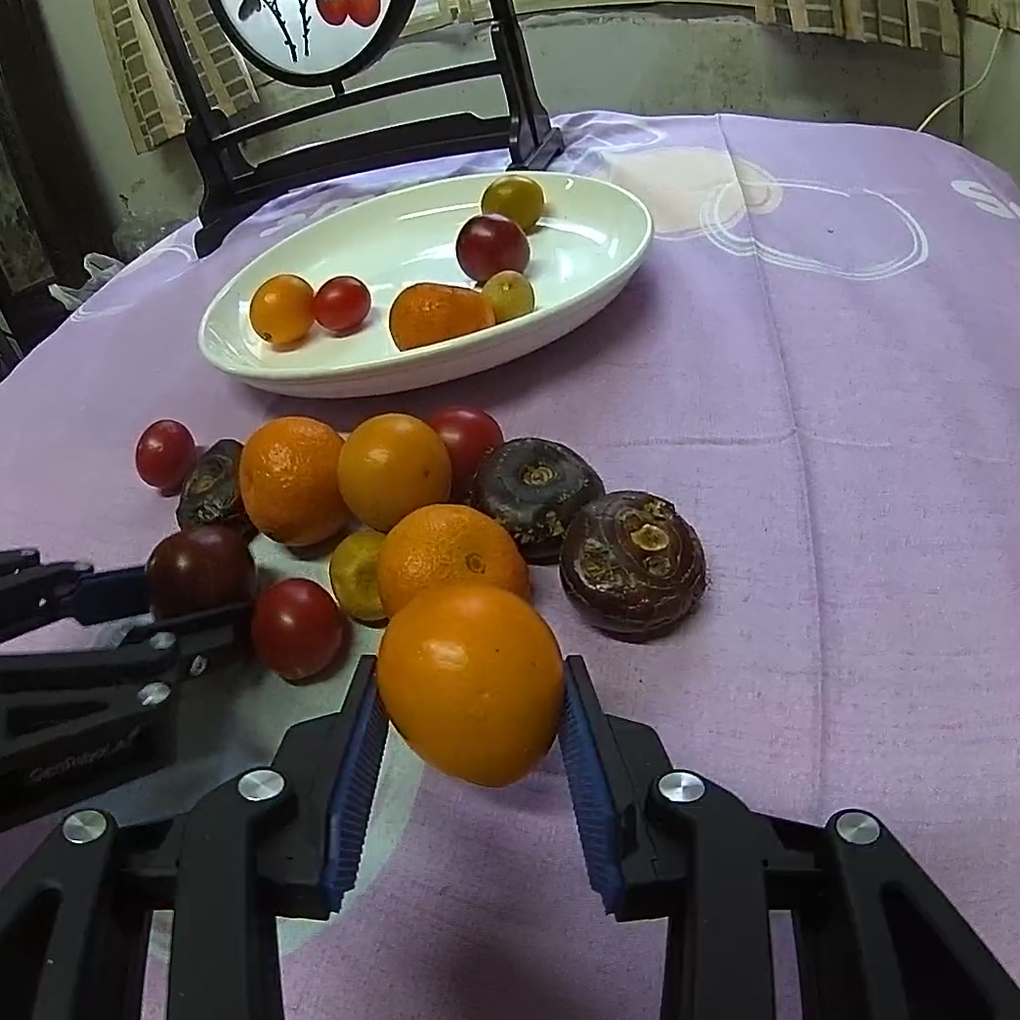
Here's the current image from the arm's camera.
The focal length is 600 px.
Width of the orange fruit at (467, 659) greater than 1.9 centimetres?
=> Yes
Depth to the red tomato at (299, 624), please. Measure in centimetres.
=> About 17 centimetres
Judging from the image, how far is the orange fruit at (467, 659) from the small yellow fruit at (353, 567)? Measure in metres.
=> About 0.09 metres
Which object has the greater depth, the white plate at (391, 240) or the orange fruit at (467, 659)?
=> The white plate
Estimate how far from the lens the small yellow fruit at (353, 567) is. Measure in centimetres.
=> About 18 centimetres
